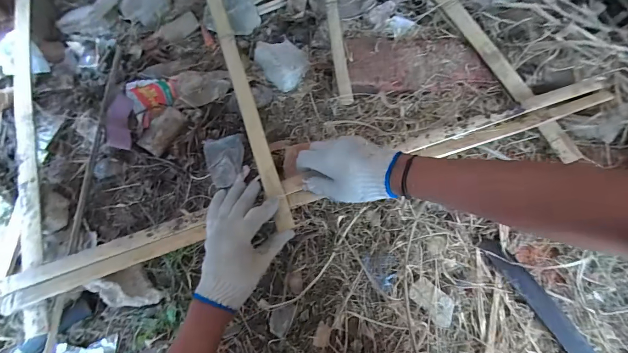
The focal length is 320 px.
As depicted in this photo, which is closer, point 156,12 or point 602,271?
point 602,271

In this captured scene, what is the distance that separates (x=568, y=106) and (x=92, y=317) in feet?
2.673

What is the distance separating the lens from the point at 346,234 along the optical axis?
1.685 feet

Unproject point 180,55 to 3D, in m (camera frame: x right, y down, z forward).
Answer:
(-0.282, -0.256, 0.673)

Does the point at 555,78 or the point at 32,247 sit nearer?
the point at 32,247

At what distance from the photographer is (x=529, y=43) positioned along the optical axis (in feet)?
1.867

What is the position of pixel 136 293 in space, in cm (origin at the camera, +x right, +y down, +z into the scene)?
(-27.4, 18.0, 48.9)

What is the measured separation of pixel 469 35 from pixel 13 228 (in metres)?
0.852

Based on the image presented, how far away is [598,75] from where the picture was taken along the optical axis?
527 millimetres

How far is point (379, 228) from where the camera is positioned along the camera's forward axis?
519 millimetres

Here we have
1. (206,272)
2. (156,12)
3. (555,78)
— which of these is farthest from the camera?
(156,12)

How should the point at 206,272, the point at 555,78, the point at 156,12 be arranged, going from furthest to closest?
the point at 156,12
the point at 555,78
the point at 206,272

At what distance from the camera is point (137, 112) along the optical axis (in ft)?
1.996

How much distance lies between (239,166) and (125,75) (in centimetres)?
31.8

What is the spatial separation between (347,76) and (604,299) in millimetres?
526

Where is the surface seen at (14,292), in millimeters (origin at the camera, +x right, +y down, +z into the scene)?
(-432, 167, 454)

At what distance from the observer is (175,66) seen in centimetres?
66.8

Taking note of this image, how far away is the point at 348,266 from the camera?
1.642 ft

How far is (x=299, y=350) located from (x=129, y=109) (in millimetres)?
519

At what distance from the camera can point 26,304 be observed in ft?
1.452

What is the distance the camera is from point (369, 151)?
438 mm

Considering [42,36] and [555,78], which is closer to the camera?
[555,78]

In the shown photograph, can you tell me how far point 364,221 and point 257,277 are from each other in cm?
19.8
